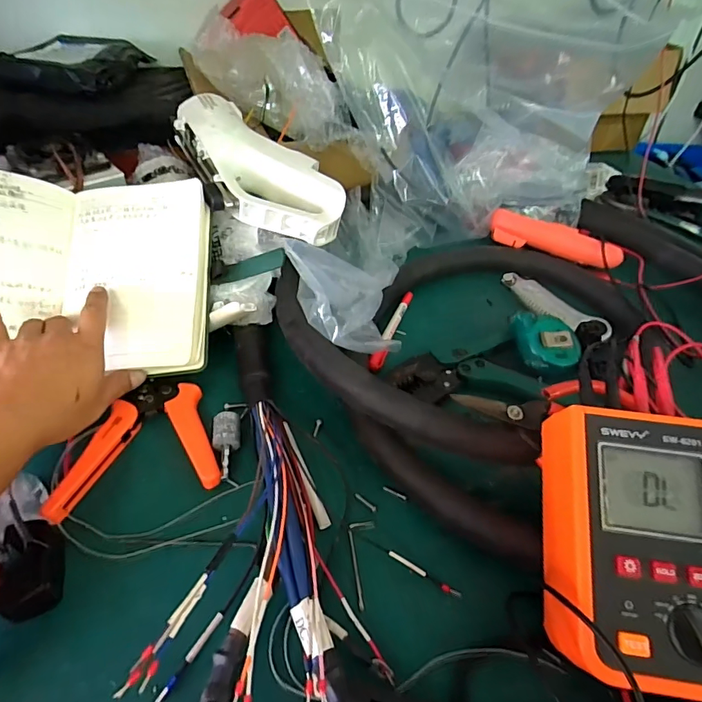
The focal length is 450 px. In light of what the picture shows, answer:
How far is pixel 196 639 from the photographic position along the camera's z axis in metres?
0.30

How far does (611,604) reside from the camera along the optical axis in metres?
0.26

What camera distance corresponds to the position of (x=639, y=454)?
0.29m

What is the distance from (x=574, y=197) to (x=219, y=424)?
563mm

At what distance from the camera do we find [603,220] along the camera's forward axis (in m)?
0.70

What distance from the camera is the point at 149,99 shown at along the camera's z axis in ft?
2.10

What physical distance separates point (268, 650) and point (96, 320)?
292 millimetres

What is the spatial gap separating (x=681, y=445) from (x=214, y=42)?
0.77m

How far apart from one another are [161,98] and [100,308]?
41.1 centimetres

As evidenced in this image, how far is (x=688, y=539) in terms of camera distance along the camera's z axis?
0.27 metres

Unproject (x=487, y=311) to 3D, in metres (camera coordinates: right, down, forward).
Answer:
(0.167, -0.049, 0.555)

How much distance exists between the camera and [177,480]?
38.0 centimetres

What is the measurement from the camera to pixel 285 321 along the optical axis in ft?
1.49

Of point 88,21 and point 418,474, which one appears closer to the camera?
point 418,474

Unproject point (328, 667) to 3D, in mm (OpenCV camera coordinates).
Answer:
(-13, 185, 265)

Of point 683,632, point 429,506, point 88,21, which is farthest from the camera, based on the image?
point 88,21

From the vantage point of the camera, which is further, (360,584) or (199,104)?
(199,104)

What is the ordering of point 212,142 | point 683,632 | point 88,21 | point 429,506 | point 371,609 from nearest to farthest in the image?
1. point 683,632
2. point 371,609
3. point 429,506
4. point 212,142
5. point 88,21

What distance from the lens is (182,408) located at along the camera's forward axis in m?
0.41

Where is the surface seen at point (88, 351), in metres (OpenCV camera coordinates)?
(-0.212, 0.000, 0.365)

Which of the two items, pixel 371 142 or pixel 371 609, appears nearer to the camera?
pixel 371 609

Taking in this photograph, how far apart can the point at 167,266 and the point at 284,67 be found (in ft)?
0.92

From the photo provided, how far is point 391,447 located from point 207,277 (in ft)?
0.82
